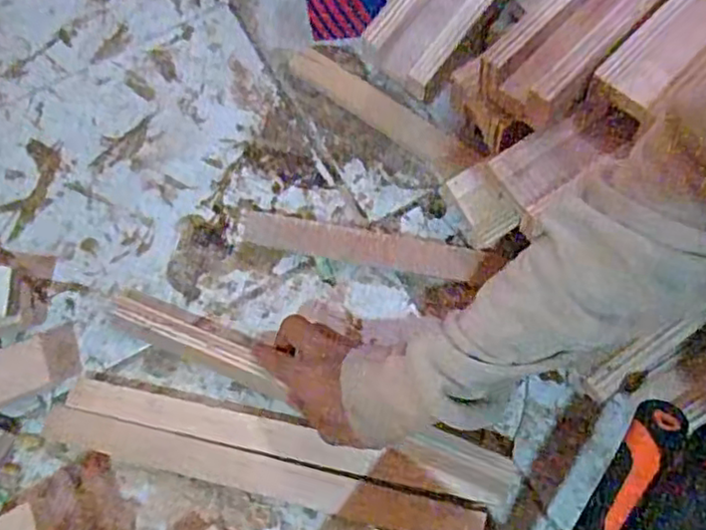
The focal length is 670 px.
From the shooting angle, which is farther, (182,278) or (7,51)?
(7,51)

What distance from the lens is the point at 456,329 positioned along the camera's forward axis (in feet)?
1.32

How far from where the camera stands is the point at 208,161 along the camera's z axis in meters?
0.63

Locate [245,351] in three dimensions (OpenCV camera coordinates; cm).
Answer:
(-8.4, 6.7, 53.5)

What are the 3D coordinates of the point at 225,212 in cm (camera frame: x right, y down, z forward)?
(-11.3, -4.7, 60.8)

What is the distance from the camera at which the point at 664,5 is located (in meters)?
0.46

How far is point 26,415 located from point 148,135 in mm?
266

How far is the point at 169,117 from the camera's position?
0.65 metres

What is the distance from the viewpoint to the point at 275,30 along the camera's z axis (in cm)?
67.9

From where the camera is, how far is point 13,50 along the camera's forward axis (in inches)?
27.42

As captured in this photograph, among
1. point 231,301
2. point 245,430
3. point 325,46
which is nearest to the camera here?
point 245,430

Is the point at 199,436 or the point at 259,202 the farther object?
the point at 259,202

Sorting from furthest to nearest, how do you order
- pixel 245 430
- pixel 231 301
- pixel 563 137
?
1. pixel 231 301
2. pixel 245 430
3. pixel 563 137

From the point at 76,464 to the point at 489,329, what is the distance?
358 millimetres

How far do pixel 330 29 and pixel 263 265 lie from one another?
0.792 ft

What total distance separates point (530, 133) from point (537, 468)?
25.3cm

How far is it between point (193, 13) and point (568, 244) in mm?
500

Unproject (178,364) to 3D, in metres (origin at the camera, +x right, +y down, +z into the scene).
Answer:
(-0.143, 0.081, 0.566)

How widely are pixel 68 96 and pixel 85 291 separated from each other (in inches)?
8.16

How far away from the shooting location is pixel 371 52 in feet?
1.71

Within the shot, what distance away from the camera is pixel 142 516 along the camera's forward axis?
0.53 m

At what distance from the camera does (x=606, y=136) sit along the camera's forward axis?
18.25 inches

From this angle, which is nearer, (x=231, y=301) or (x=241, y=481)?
(x=241, y=481)
